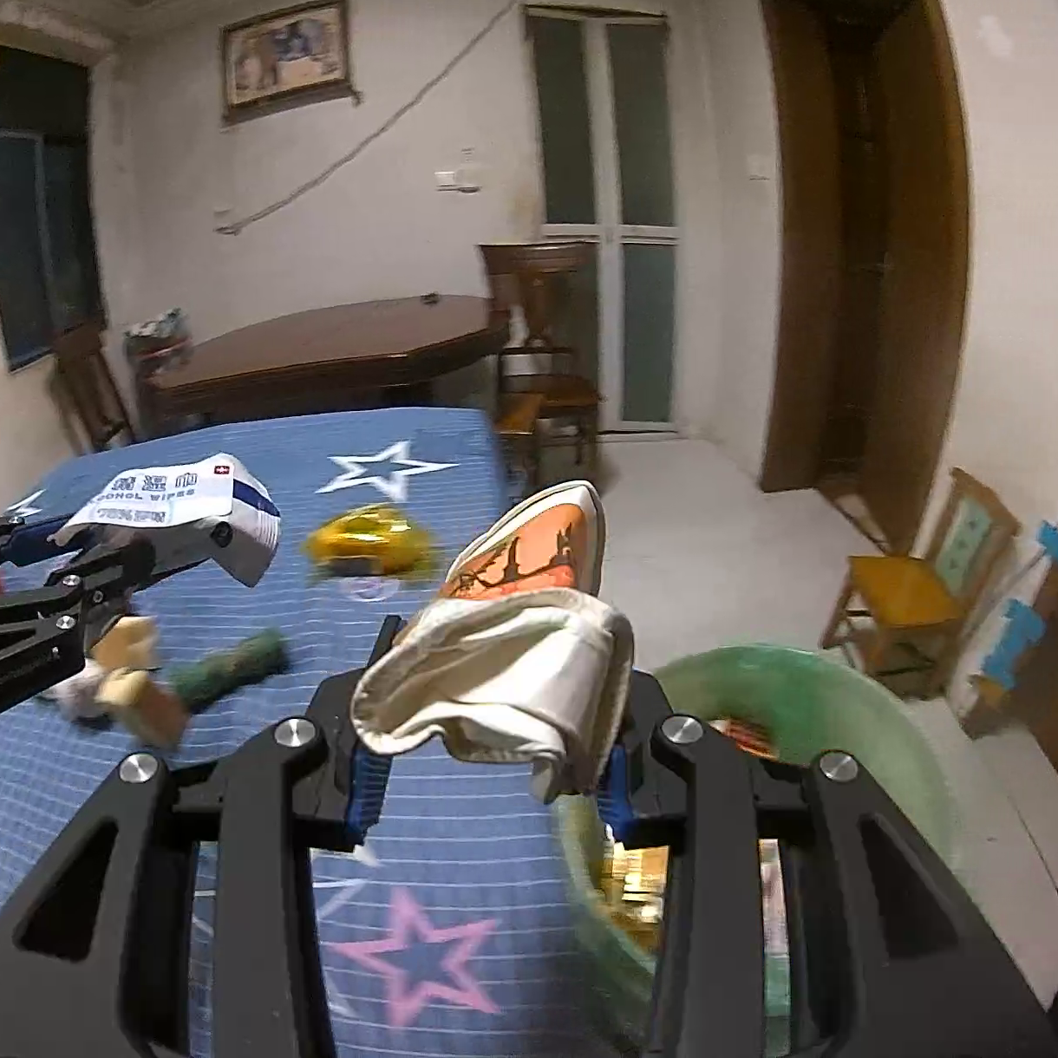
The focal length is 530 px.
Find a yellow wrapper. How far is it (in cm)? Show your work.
Location: (365, 538)
Opposite edges: (370, 577), (372, 505)
Apparent size = √((372 - 370)² + (577 - 505)²) = 72 px
True size ≈ 5.5 cm
Distance from the camera = focal length · true size / apparent size = 530 · 5.5 / 72 = 40.5 cm
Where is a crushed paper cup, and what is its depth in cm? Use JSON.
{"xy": [513, 668], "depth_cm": 7.8}
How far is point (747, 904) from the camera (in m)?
0.04
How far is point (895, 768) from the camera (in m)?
0.23
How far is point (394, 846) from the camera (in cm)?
21.2
